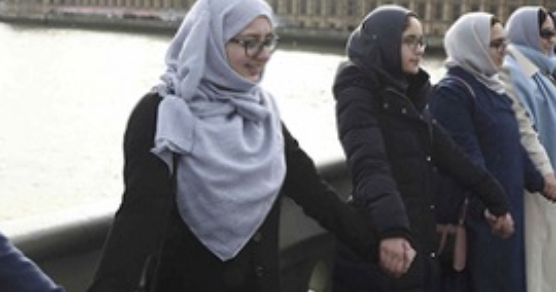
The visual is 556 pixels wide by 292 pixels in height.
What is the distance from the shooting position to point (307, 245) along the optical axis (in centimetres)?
287

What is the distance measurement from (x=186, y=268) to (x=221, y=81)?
41cm

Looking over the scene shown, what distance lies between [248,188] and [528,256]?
185 centimetres

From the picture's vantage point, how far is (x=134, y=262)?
5.89ft

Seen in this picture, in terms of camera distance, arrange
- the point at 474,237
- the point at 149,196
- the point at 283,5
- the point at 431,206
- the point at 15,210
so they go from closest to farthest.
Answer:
1. the point at 149,196
2. the point at 431,206
3. the point at 474,237
4. the point at 15,210
5. the point at 283,5

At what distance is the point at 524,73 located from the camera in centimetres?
360

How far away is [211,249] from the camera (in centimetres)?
189

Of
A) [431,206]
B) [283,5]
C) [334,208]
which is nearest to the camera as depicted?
[334,208]

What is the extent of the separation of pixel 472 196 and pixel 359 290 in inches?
32.5

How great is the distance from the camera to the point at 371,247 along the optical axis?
226cm

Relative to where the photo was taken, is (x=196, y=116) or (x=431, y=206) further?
(x=431, y=206)

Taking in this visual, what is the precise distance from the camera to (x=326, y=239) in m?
2.97

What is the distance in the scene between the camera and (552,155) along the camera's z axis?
3657mm

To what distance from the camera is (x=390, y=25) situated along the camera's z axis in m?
2.53

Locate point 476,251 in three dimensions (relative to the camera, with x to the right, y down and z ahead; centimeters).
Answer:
(73, 39, 326)

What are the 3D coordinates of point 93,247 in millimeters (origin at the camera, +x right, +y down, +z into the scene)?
(-422, 234, 2045)

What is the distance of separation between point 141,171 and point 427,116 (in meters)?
1.13

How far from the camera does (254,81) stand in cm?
194

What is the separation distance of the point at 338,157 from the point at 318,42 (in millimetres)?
68273

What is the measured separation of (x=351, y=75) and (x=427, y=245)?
22.2 inches

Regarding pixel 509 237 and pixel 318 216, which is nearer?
pixel 318 216

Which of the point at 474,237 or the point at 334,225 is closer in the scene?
the point at 334,225

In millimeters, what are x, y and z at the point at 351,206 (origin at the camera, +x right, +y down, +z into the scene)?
(189, 157, 2284)
